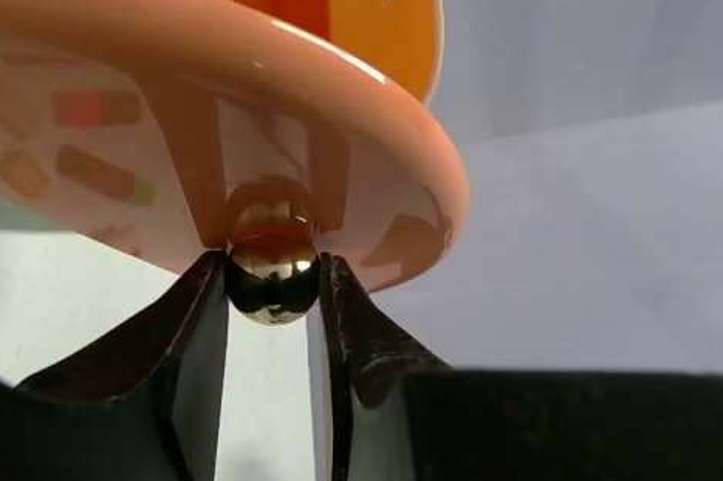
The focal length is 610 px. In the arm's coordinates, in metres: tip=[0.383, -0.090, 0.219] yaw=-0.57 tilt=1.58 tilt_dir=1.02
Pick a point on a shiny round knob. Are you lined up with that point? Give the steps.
Shiny round knob: at (271, 271)
Going straight down, the gripper lands at: (274, 267)
Gap right in the image ≈ -0.014 m
Gap up in the image ≈ -0.010 m
Image right, in the arm's axes = (cos(yaw), sin(yaw)) = (cos(-0.57), sin(-0.57)) = (0.842, -0.540)
Image up, in the arm's axes = (-sin(yaw), cos(yaw)) = (0.540, 0.842)
Move = gap right × image right + gap up × image up = -0.014 × (0.842, -0.540) + (-0.010) × (0.540, 0.842) = (-0.017, -0.001) m
New position = tip + move = (0.383, -0.090) + (-0.017, -0.001) = (0.366, -0.091) m
Length of the move = √((-0.017)² + (-0.001)²) = 0.017 m
Lined up (within 0.02 m)? 0.017 < 0.02, so yes
